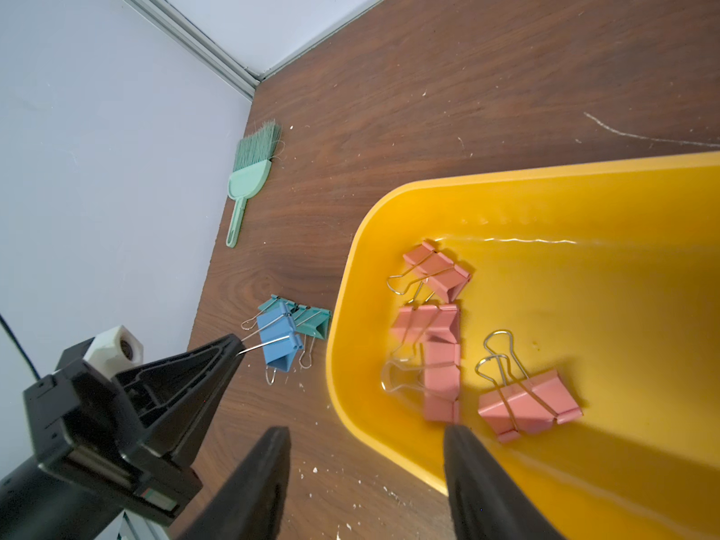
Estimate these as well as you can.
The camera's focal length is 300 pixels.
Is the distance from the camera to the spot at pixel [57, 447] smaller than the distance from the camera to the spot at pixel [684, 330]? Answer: Yes.
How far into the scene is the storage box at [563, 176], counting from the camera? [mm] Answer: 161 mm.
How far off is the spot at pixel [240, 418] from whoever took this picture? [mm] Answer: 365 mm.
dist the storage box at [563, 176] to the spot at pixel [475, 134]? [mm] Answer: 137 mm.
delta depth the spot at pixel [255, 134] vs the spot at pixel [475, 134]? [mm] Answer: 269 mm.
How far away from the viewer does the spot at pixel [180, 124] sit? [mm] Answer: 542 mm.
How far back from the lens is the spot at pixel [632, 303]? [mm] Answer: 181 mm.
